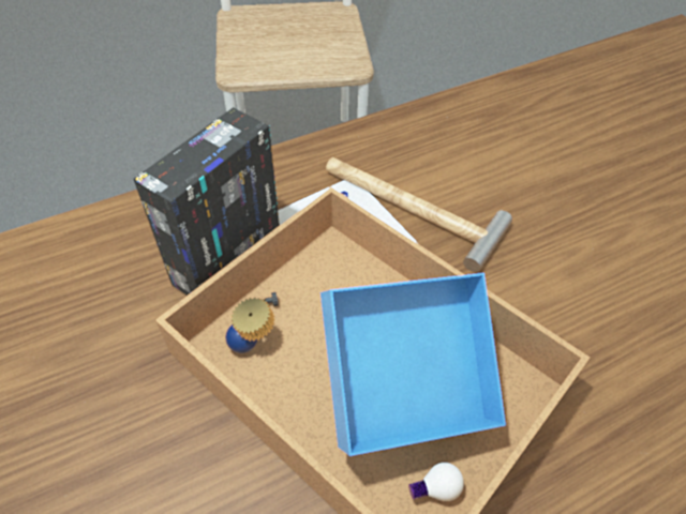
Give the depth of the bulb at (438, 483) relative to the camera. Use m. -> 0.609 m.
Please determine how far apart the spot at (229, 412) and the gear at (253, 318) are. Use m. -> Best guess: 0.115 m.
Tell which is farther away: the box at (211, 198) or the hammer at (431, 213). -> I think the hammer.
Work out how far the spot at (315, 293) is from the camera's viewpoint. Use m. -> Depth: 0.798 m.
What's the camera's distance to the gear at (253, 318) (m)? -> Maybe 0.695 m.
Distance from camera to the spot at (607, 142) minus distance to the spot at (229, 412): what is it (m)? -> The gap is 0.317 m.
